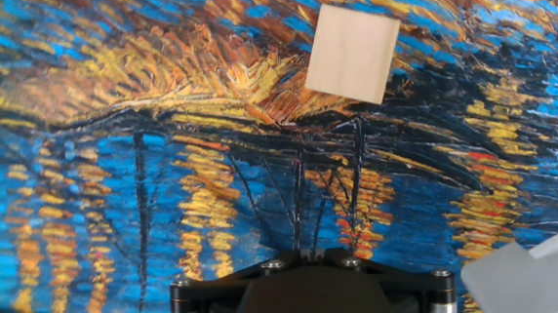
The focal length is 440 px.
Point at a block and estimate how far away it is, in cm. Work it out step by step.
Location: (356, 34)
Opposite edges: (343, 95), (361, 11)
Size in pixels = √((361 - 343)² + (95 - 11)²) = 86 px
Real size ≈ 6.3 cm
Distance = focal length · real size / size in pixels = 440 · 6.3 / 86 = 32.2 cm
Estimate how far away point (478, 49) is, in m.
0.384
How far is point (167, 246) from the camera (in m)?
0.414
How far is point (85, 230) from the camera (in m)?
0.414
